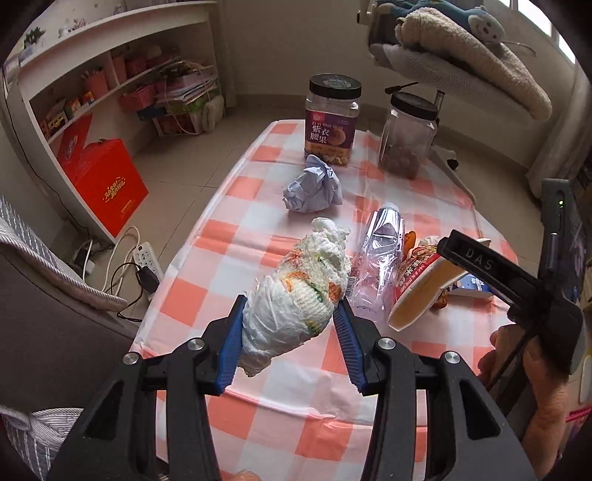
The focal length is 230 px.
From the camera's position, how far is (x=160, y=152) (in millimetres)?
986

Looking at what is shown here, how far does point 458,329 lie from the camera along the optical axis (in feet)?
0.786

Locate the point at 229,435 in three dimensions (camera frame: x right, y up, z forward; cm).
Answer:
(-6.9, -21.5, 18.3)

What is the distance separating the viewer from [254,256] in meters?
0.315

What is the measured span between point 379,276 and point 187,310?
24.3cm

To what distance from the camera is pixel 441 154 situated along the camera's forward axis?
0.785 metres

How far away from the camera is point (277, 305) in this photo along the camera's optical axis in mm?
103

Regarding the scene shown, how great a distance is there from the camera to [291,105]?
3.741ft

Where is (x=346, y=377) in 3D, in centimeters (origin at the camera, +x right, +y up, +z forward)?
(6.3, -15.0, 22.1)

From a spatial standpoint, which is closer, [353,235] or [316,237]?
[316,237]

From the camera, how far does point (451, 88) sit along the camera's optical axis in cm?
30.1

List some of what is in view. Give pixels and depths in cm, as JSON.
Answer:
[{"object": "crumpled pale blue paper ball", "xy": [313, 187], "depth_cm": 32.7}, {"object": "checked tablecloth", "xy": [237, 229], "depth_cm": 34.2}, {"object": "purple label", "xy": [331, 122], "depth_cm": 35.1}, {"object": "crumpled white paper towel", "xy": [302, 292], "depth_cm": 10.4}]

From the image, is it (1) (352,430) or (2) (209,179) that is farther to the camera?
(2) (209,179)

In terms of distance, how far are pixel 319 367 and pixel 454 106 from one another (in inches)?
54.71

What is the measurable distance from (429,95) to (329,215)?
44.88 inches

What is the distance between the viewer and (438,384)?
5.7cm

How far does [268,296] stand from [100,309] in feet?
1.057

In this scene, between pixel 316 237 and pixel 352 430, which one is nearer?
pixel 316 237
